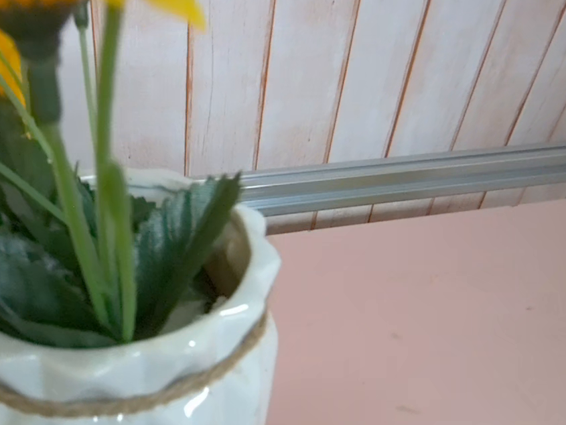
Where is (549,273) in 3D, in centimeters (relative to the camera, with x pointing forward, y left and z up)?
(28.1, -13.4, -3.4)

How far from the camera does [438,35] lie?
474mm

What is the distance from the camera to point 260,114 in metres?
0.428

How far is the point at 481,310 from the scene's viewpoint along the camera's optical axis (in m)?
0.242

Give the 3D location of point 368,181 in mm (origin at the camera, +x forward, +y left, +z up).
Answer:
(474, -74, 23)

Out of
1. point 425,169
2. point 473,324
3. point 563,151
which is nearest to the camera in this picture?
point 473,324

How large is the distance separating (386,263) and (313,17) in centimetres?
22.8

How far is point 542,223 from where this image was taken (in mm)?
332

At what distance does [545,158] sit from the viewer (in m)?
0.552

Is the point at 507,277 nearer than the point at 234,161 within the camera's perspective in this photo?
Yes

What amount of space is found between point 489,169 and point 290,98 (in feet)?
0.717

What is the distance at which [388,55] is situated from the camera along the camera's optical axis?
0.460 m

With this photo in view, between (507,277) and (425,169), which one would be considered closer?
(507,277)

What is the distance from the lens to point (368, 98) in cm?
47.1

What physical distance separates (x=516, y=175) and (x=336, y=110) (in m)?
0.216

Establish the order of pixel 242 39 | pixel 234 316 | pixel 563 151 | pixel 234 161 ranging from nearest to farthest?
pixel 234 316 < pixel 242 39 < pixel 234 161 < pixel 563 151

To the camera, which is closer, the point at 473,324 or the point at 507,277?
the point at 473,324

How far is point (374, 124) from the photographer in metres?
0.485

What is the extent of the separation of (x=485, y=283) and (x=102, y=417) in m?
0.232

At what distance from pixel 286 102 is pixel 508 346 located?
276mm

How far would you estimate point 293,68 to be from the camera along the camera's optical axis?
0.424 metres

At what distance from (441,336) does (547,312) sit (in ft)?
0.201

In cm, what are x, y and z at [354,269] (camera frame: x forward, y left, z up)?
(25.4, -3.5, -3.0)
